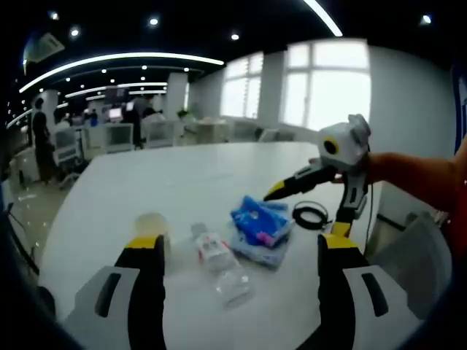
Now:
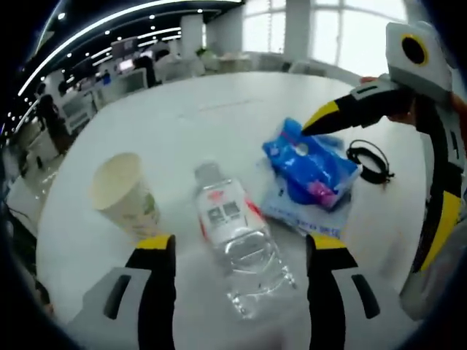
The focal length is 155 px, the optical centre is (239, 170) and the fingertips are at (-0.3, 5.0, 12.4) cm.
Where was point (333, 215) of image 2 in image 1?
[274, 250]
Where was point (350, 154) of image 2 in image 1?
[294, 213]
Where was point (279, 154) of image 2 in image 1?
[240, 218]
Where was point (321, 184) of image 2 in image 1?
[264, 233]
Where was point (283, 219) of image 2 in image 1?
[241, 252]
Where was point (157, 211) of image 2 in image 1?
[169, 246]
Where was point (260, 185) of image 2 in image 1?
[228, 234]
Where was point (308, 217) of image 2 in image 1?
[257, 252]
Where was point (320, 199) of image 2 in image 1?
[264, 242]
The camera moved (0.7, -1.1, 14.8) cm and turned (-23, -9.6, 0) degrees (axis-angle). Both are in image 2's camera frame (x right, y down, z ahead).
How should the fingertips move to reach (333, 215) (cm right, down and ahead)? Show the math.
Match in image 1: (274, 250)
Lens distortion: too large to triangulate
Estimated depth ≈ 15.7 cm
Right of the camera ≈ 11.3 cm
Down from the camera ≈ 5.4 cm
From the fingertips = (right, down, depth) - fingertips = (11.3, 5.4, 15.7) - (-0.3, 5.0, 12.4) = (11.6, 0.4, 3.3) cm
Between the fingers? no
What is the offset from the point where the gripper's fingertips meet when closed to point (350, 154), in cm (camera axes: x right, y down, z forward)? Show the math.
Match in image 1: (294, 213)
Lens distortion: too large to triangulate
Estimated depth ≈ 24.9 cm
Right of the camera ≈ 22.0 cm
Down from the camera ≈ -3.1 cm
From the fingertips = (right, down, depth) - fingertips = (22.0, -3.1, 24.9) - (-0.3, 5.0, 12.4) = (22.3, -8.1, 12.5) cm
Between the fingers? no
